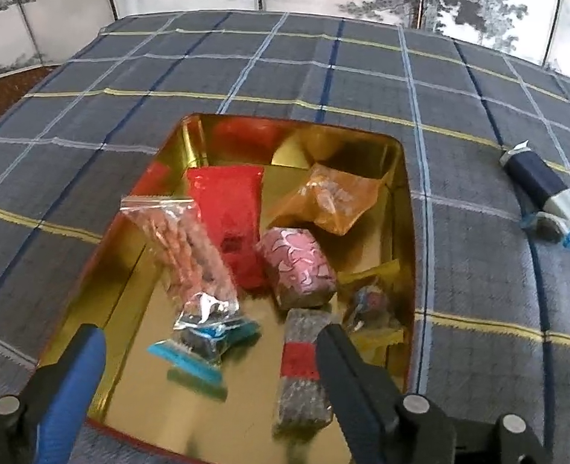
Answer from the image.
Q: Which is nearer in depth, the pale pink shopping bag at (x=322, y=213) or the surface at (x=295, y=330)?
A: Not in the image.
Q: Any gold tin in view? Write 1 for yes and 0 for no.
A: 1
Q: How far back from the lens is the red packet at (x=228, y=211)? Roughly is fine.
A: 262 millimetres.
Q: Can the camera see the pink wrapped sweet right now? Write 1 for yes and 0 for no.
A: 1
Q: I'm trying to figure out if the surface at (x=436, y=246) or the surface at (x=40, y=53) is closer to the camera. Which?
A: The surface at (x=436, y=246).
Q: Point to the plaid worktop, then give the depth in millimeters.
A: (x=273, y=78), 424 millimetres
